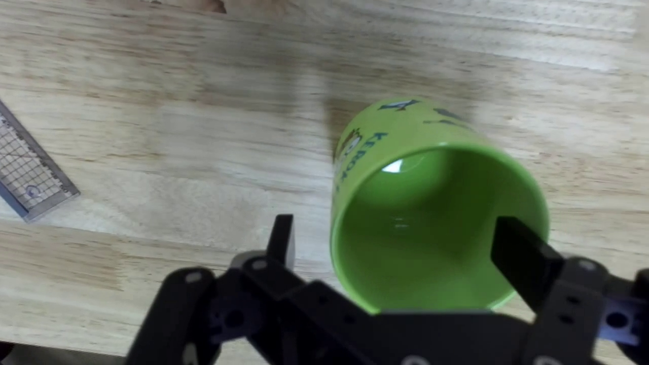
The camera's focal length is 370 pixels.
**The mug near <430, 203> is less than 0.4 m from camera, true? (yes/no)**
Yes

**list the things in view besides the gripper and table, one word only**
cup, ruler

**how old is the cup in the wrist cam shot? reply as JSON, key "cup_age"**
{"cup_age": "can't tell from the photo"}

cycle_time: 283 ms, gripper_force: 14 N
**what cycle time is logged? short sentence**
The logged cycle time is 283 ms.

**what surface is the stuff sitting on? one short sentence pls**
It's all on a light wooden surface with visible grain.

